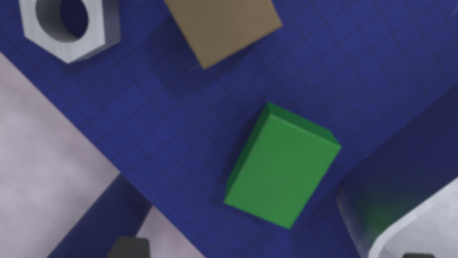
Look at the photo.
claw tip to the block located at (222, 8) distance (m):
0.09
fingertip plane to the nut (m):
0.08
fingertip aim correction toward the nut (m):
0.11 to the left, 0.08 up
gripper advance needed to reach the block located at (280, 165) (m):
0.06
